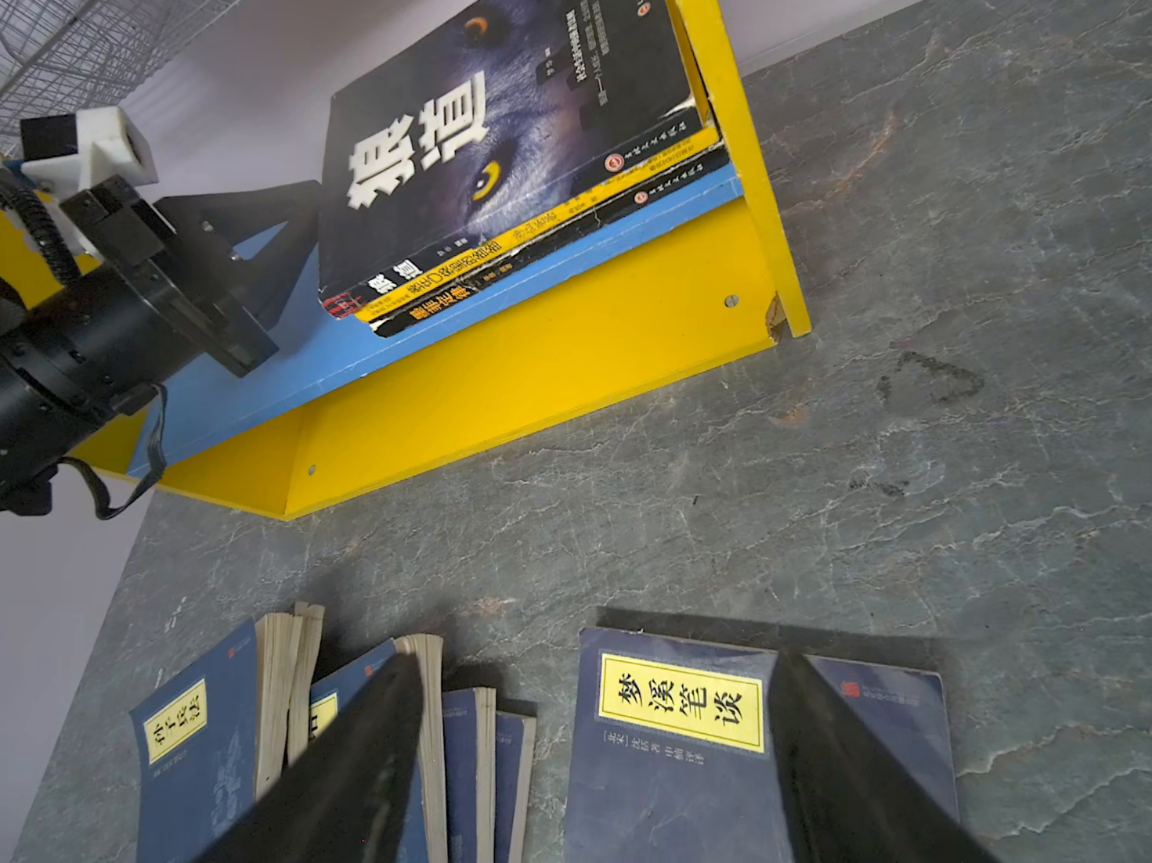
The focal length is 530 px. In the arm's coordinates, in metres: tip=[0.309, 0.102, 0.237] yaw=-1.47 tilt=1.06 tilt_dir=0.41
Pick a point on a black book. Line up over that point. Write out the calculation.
Black book: at (509, 134)
Spot straight below the gripper: (802, 690)
Gap right in the image ≈ -0.060 m
Gap up in the image ≈ 0.220 m
Image right, in the arm's axes = (cos(yaw), sin(yaw)) = (cos(-1.47), sin(-1.47)) = (0.101, -0.995)
Image up, in the arm's axes = (-sin(yaw), cos(yaw)) = (0.995, 0.101)
Move = gap right * image right + gap up * image up = -0.060 * (0.101, -0.995) + 0.220 * (0.995, 0.101) = (0.213, 0.082) m
Target = tip + move = (0.309, 0.102) + (0.213, 0.082) = (0.522, 0.184) m
Distance to move = sqrt(0.213^2 + 0.082^2) = 0.228 m
Already lined up (within 0.02 m)? 0.228 >= 0.02, so no
